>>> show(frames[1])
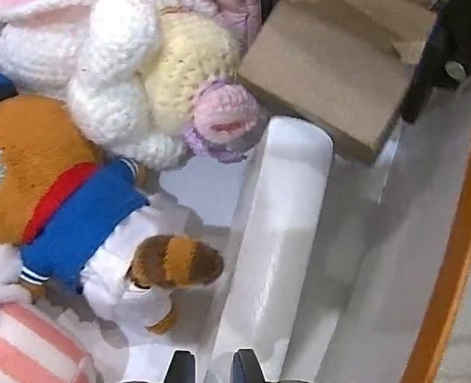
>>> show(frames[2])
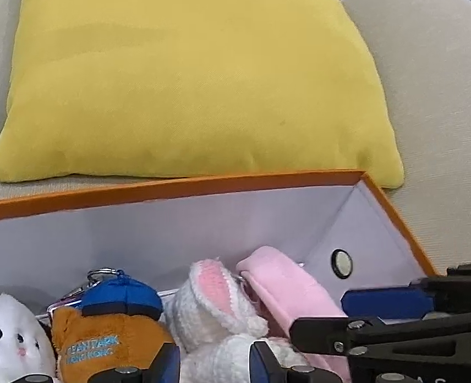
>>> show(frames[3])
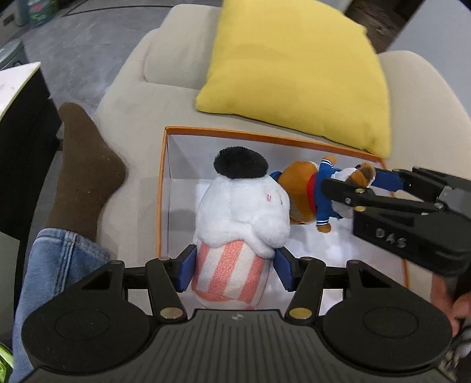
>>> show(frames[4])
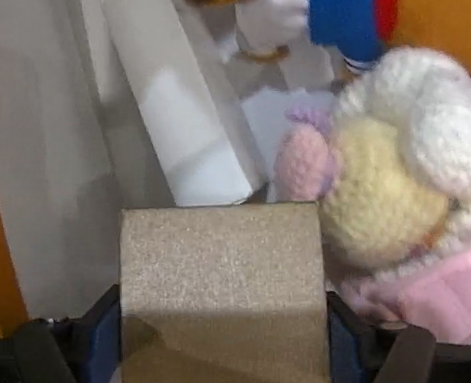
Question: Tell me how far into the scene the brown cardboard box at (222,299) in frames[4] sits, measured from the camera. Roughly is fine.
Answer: Approximately 0.12 meters.

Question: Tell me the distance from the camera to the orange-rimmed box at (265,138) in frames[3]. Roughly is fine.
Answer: 0.26 meters or so.

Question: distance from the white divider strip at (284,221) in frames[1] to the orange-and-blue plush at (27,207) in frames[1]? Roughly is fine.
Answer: I get 0.09 meters.

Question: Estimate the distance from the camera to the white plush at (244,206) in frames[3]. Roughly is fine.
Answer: Roughly 0.14 meters from the viewpoint.

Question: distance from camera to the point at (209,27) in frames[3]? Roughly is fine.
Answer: About 0.43 meters.

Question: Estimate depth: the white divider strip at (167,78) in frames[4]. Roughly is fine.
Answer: The camera is 0.18 meters from the white divider strip at (167,78) in frames[4].

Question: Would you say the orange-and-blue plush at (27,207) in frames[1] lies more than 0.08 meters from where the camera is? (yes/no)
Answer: yes

